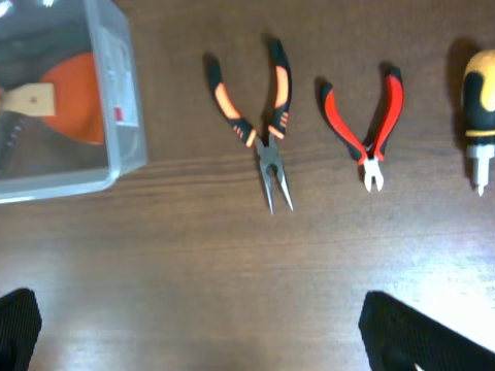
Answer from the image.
> Check whether the screwdriver located at (485, 101) sits less than 40cm away from the jaw tips. Return a boolean.
true
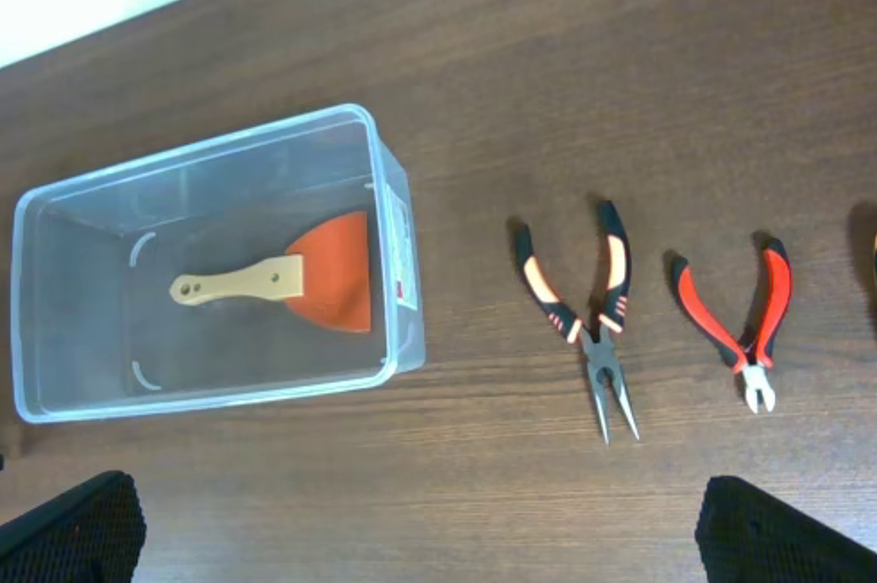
> Check whether the red-and-black handle located at (613, 317) sits less than 50cm away from the jaw tips. Return a boolean.
true
